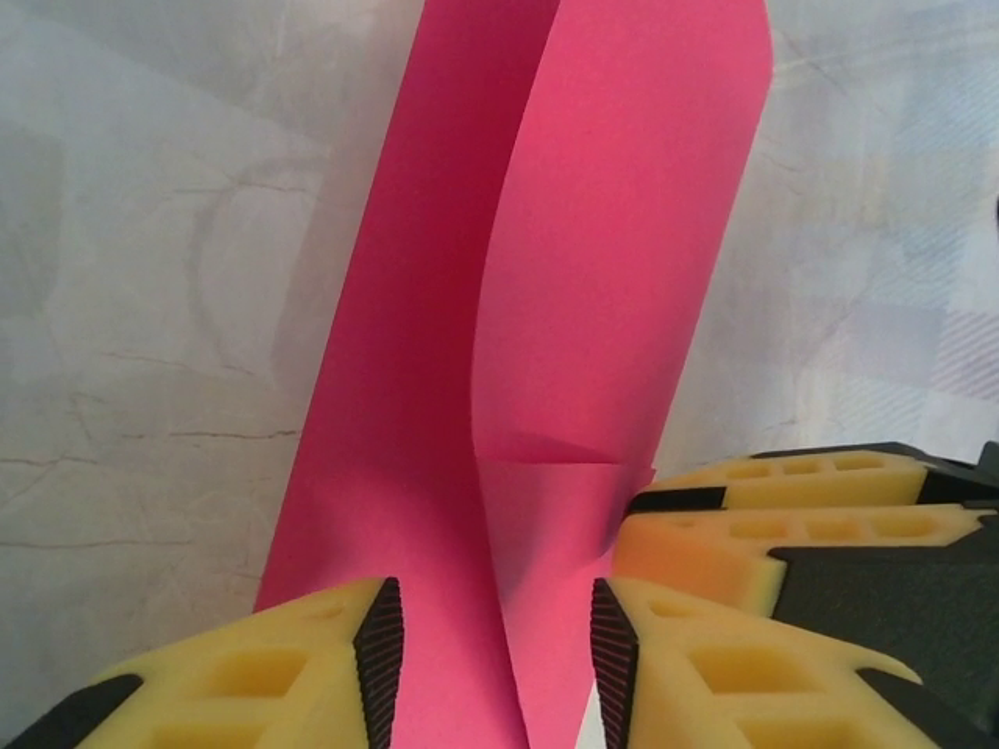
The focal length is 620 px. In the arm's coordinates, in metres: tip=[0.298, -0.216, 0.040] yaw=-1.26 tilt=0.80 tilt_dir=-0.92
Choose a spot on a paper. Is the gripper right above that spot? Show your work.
Paper: pixel (539, 241)
Going straight down, the gripper lands at: (423, 566)
Offset right in the picture: about 0.029 m
Offset up in the picture: about 0.054 m
Picture right, in the arm's axes = (cos(yaw), sin(yaw)) = (cos(-1.26), sin(-1.26)) = (0.306, -0.952)
Picture up, in the arm's axes = (-sin(yaw), cos(yaw)) = (0.952, 0.306)
Move = offset right * picture right + offset up * picture up = 0.029 * (0.306, -0.952) + 0.054 * (0.952, 0.306) = (0.060, -0.011) m
New position = tip + move = (0.298, -0.216) + (0.060, -0.011) = (0.358, -0.227) m
Distance to move = sqrt(0.060^2 + (-0.011)^2) = 0.061 m
Lined up (within 0.02 m)? 0.061 >= 0.02, so no
